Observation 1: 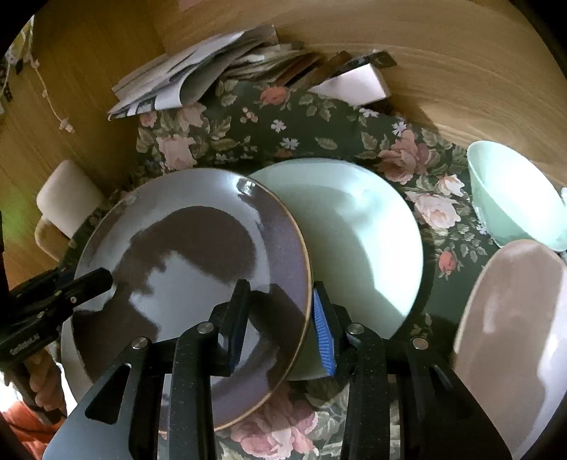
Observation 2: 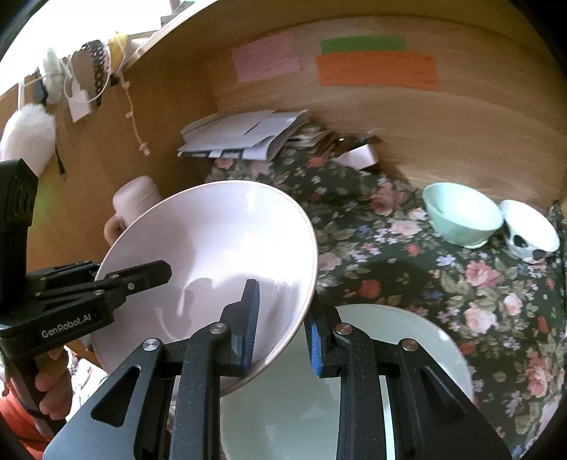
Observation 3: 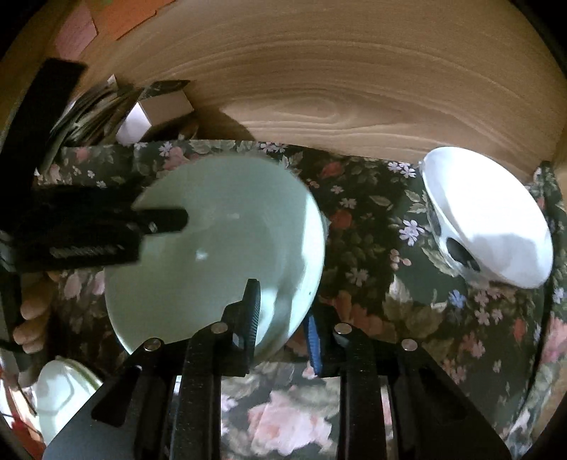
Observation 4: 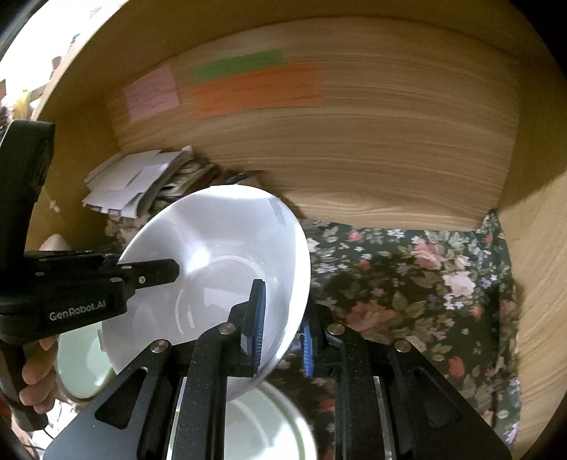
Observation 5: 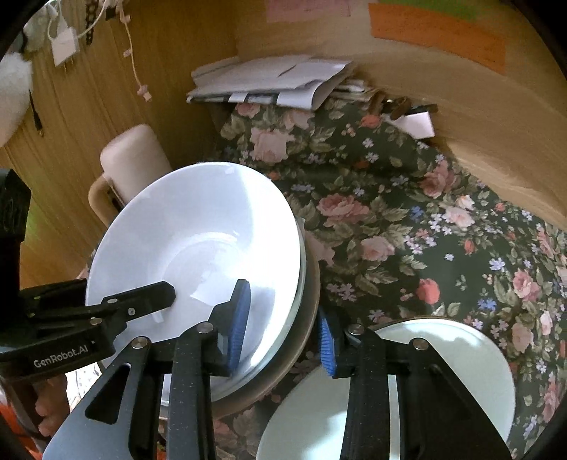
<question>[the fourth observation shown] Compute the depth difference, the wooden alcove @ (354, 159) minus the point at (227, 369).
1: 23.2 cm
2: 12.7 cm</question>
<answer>1</answer>
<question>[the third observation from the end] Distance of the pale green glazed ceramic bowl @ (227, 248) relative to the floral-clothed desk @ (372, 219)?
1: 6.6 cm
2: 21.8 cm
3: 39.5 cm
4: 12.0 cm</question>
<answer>4</answer>
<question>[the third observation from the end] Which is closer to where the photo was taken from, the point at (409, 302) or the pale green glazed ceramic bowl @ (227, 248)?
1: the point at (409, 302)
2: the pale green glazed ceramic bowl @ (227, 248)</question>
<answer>1</answer>
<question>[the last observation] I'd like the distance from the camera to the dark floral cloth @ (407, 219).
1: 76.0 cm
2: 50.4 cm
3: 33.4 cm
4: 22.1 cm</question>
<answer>4</answer>
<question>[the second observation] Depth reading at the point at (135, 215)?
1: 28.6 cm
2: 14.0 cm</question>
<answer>1</answer>
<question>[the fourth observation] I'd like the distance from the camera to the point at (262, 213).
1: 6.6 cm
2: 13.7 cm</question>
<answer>2</answer>
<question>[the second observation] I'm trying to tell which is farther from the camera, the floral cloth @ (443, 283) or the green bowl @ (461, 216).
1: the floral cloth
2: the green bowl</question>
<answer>2</answer>
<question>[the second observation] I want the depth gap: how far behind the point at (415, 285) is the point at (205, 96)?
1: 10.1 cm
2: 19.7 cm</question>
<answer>2</answer>
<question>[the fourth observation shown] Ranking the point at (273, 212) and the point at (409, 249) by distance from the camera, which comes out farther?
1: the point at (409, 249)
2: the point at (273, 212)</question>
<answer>1</answer>
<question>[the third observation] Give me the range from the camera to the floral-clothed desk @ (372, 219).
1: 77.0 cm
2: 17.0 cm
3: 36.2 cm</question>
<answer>2</answer>
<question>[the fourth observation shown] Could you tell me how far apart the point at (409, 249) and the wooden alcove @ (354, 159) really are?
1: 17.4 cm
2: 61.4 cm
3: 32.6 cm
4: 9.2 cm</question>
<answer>1</answer>
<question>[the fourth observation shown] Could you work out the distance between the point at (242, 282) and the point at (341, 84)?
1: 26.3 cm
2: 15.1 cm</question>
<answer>1</answer>
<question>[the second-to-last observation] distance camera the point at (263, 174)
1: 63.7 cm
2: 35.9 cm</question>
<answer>2</answer>
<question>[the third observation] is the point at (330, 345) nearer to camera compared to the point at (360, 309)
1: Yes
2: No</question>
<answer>1</answer>
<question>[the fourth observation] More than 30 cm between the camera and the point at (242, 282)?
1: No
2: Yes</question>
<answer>1</answer>
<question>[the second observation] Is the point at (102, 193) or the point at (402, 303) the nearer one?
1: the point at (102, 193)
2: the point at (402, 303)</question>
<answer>2</answer>
